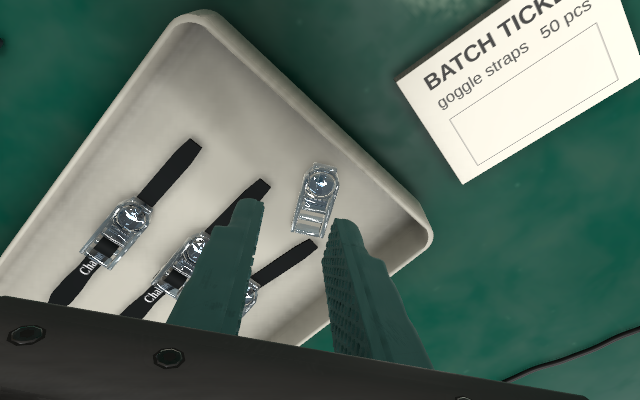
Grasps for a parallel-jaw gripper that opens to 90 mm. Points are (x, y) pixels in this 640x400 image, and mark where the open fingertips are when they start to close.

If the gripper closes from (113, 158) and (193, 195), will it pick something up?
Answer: No

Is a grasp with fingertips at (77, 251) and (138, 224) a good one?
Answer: No

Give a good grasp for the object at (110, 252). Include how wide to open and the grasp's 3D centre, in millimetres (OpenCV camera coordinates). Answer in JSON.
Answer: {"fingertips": [[101, 192], [172, 222]], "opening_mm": 43, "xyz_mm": [-109, 5, 245]}

